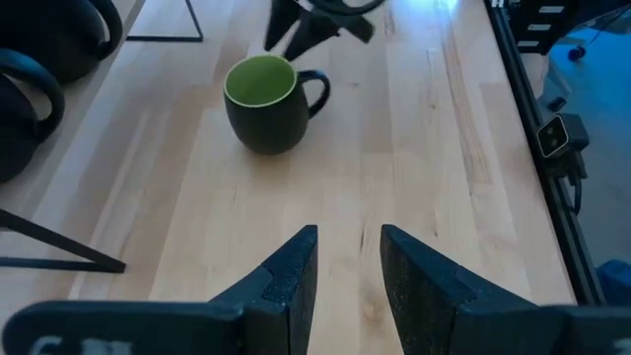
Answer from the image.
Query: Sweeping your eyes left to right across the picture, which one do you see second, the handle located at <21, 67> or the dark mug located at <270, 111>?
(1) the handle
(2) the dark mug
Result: 2
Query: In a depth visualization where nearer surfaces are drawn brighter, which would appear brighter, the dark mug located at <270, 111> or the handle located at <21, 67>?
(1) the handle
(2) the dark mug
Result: 1
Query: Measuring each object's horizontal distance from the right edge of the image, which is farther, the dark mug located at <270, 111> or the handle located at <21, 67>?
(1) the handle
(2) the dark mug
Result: 1
